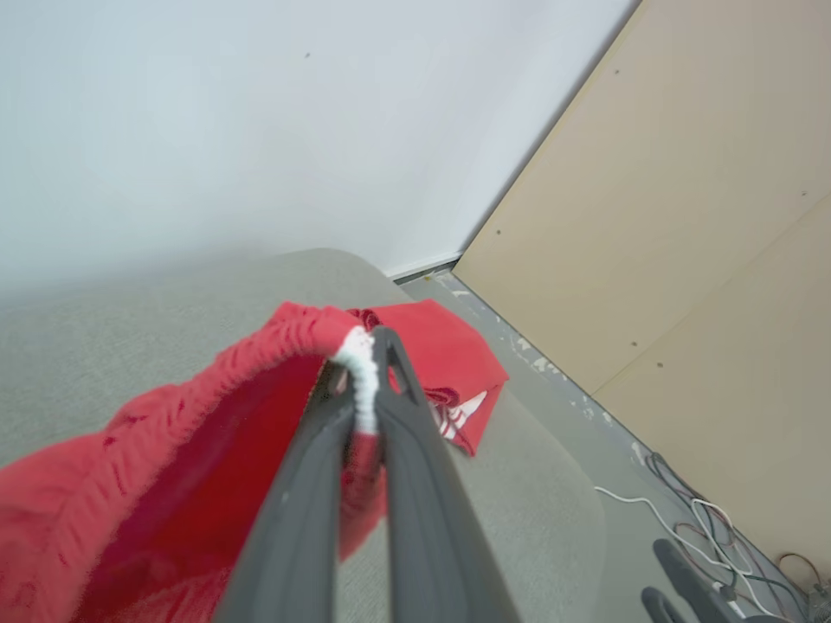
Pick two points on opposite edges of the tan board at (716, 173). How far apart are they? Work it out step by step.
True size: about 57.8 cm
Edge pixels: (607, 56), (776, 237)
Size in pixels = sqrt((776 - 607)^2 + (237 - 56)^2) = 248 px
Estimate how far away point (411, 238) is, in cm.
105.3
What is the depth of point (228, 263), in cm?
65.0
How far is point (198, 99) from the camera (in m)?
0.45
